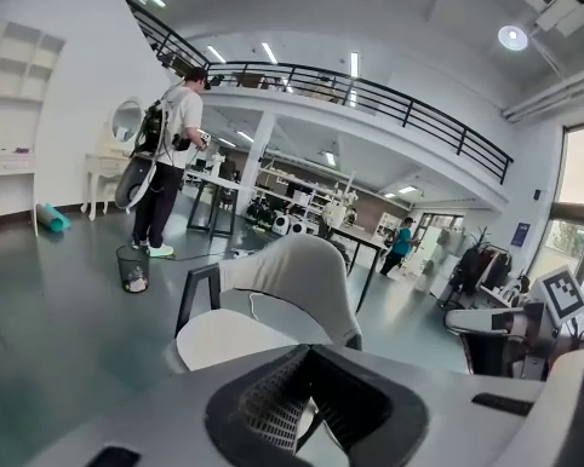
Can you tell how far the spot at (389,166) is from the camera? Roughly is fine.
around 170 in

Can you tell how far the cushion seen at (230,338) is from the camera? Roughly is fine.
around 20 in

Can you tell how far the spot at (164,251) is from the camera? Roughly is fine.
around 61 in

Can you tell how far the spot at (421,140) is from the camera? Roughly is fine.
around 108 in

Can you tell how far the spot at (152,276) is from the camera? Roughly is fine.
around 49 in

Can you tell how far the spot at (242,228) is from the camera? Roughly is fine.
around 130 in

